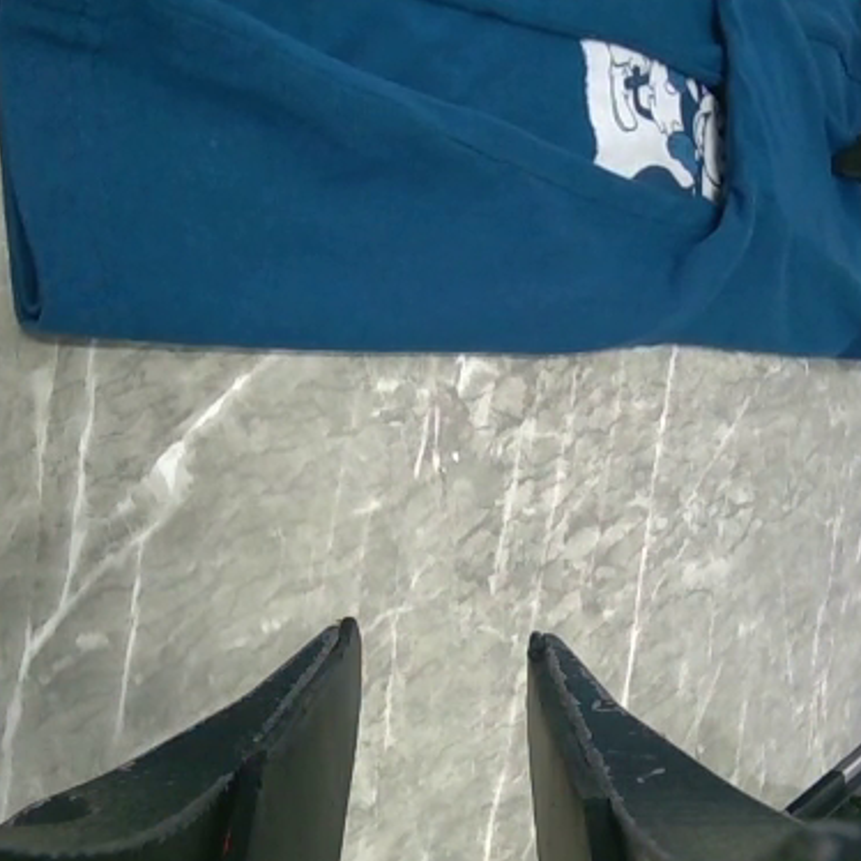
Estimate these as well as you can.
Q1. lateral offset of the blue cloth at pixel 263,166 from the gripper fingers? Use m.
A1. Close to 0.065m to the left.

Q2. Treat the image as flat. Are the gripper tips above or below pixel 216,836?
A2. In the image, the gripper tips are above pixel 216,836.

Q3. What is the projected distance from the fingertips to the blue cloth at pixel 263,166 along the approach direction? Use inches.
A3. I'd say 7.5in.

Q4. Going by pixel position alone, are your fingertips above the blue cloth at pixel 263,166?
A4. No.

